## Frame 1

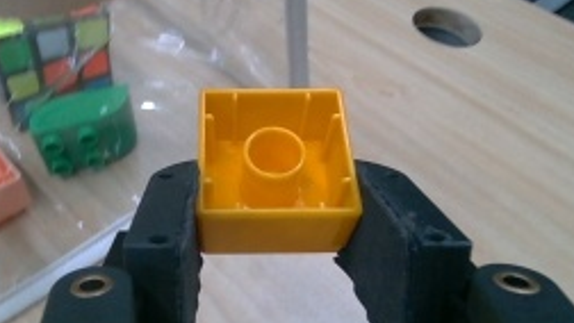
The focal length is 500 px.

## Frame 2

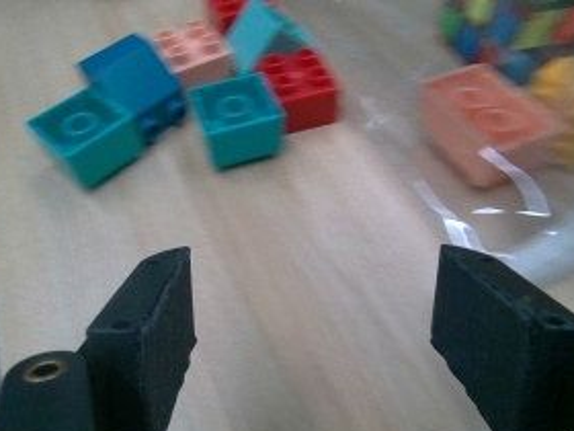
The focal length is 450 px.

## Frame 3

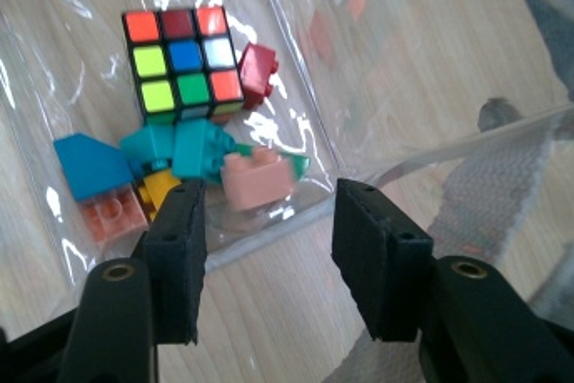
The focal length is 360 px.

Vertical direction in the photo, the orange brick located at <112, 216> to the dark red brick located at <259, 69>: up.
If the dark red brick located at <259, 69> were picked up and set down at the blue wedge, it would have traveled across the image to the left.
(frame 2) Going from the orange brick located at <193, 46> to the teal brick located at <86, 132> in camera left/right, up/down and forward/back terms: 3.7 cm left, 5.0 cm down and 3.4 cm back.
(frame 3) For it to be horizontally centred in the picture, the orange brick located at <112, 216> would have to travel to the right.
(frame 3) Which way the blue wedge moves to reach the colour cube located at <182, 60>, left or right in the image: right.
